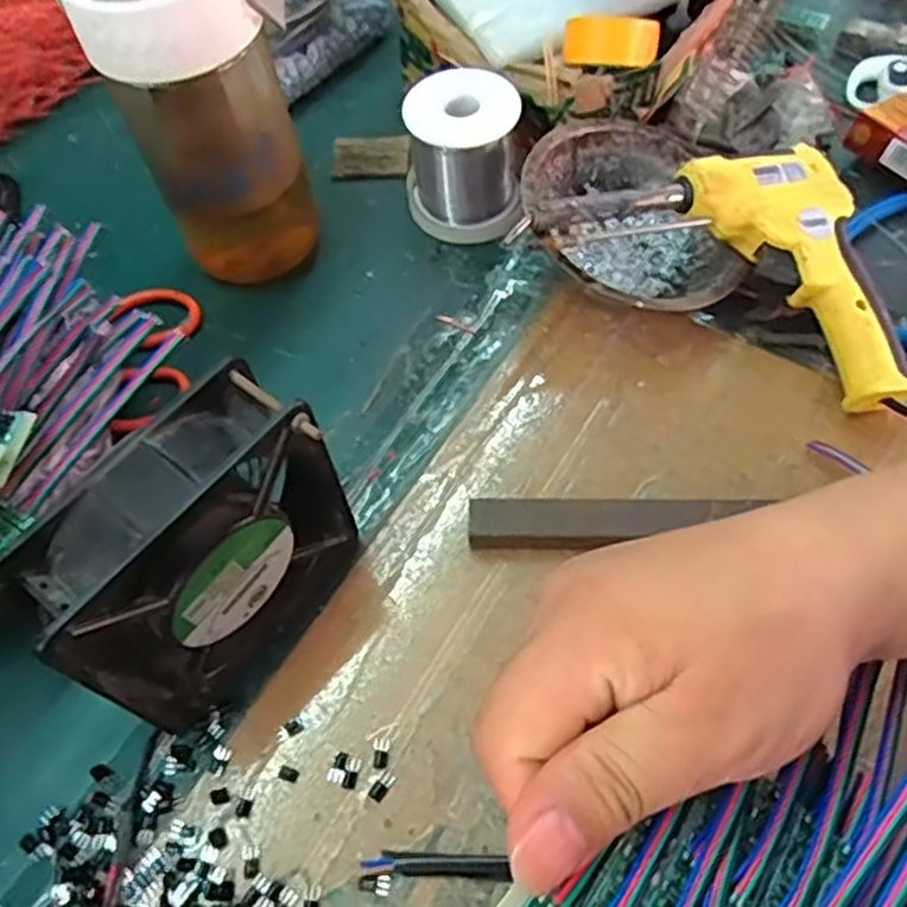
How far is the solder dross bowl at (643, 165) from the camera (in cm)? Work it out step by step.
Edges: (524, 164), (750, 268)
True size ≈ 13.7 cm
Size in pixels = √((750 − 524)² + (268 − 164)²) = 249 px
Focal length ≈ 790 px
Depth = focal length × true size / size in pixels = 790 × 13.7 / 249 = 43.5 cm
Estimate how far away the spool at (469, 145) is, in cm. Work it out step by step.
Edges: (462, 67), (462, 244)
True size ≈ 10.7 cm
Size in pixels = 244 − 67 = 177 px
Depth = focal length × true size / size in pixels = 790 × 10.7 / 177 = 47.8 cm
